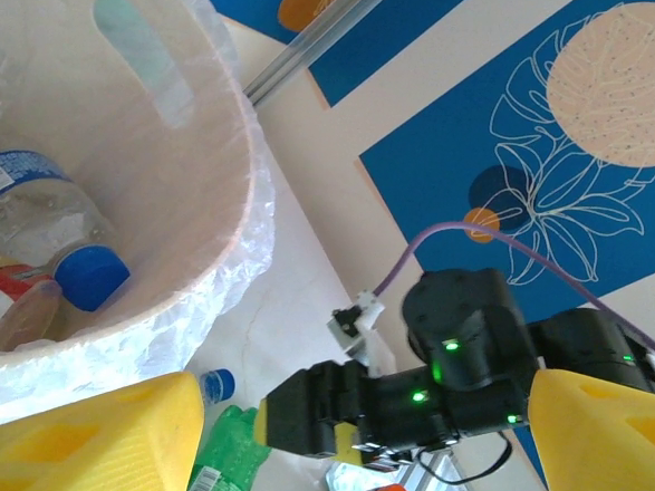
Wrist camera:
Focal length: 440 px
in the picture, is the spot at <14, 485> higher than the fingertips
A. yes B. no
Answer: B. no
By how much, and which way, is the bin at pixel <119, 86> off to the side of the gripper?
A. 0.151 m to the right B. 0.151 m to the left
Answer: B. 0.151 m to the left
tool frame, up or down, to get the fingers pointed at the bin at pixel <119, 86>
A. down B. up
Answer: B. up
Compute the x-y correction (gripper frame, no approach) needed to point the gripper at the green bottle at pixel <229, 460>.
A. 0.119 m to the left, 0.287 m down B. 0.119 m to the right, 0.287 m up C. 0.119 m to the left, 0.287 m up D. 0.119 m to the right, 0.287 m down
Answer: A. 0.119 m to the left, 0.287 m down
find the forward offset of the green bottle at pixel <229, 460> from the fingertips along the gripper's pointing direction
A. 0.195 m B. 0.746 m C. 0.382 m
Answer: A. 0.195 m
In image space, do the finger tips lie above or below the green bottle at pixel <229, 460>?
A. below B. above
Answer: B. above
